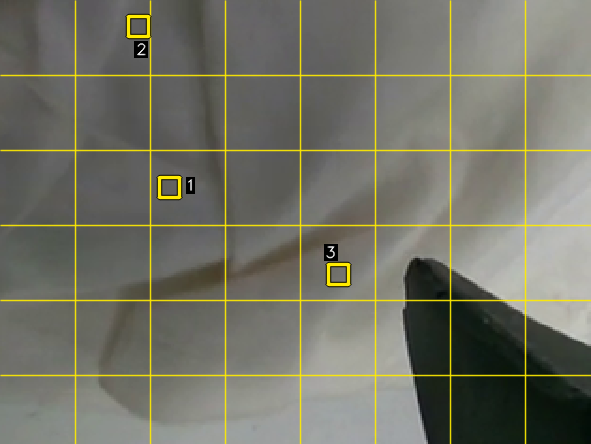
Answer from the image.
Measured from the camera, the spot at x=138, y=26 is 0.124 metres away.
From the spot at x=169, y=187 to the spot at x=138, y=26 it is 0.034 metres.
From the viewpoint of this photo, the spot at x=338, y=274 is 0.174 metres away.
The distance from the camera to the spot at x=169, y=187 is 0.146 metres.
